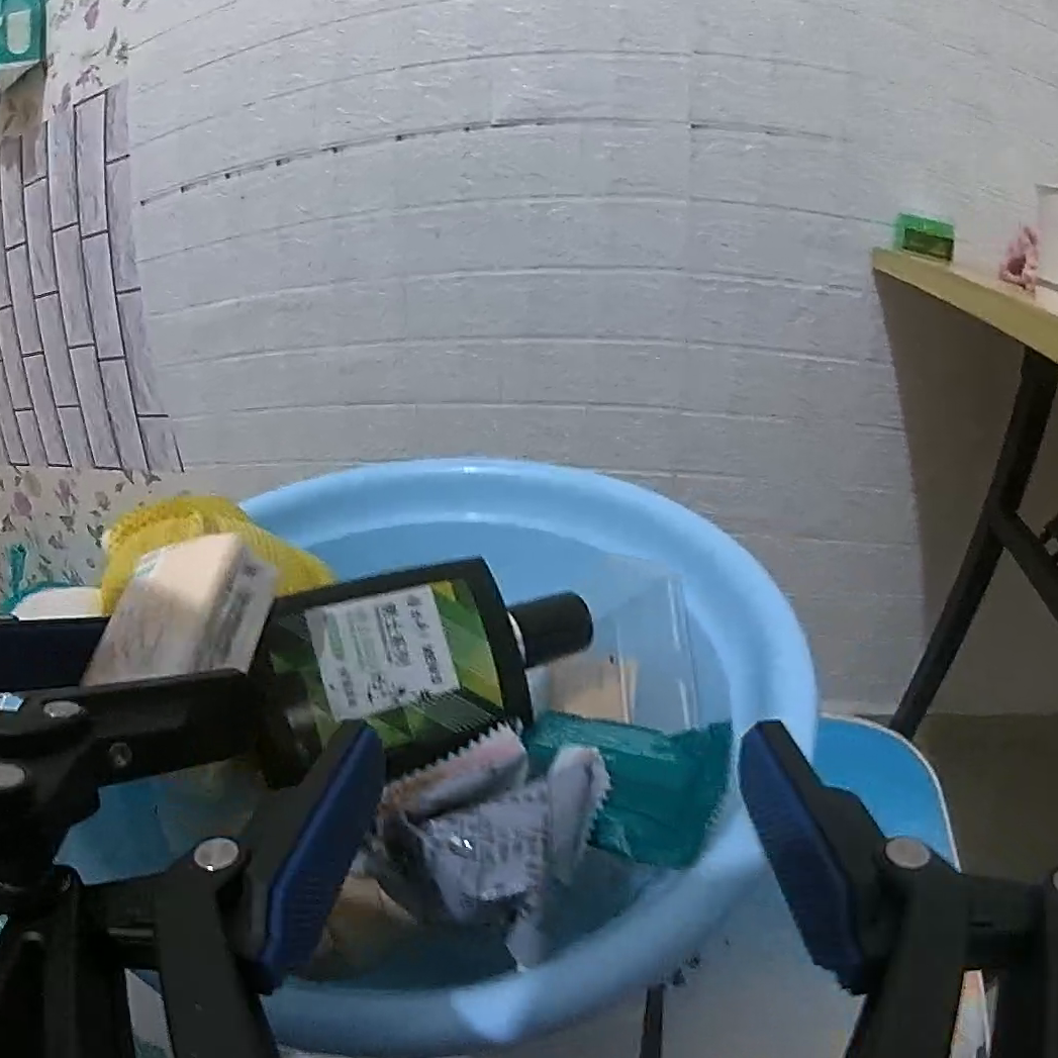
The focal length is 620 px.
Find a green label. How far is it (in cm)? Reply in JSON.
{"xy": [398, 661], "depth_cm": 17.8}
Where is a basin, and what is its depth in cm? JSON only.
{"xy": [672, 530], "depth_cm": 24.4}
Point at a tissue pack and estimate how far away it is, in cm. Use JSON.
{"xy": [186, 620], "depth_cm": 12.4}
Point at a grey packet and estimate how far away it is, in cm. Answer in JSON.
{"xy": [489, 833], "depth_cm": 12.0}
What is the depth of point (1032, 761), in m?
0.804
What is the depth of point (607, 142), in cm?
50.5
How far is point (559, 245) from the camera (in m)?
0.573
